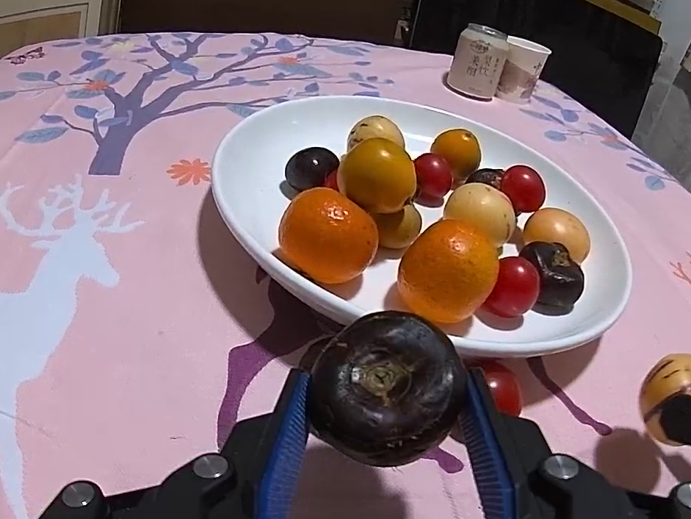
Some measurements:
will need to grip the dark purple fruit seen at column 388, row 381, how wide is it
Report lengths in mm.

39 millimetres

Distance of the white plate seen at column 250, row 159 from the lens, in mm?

258 millimetres

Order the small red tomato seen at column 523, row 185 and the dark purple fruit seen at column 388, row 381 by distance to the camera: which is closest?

the dark purple fruit

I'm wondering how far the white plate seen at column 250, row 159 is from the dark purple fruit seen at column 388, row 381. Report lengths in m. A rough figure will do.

0.19 metres

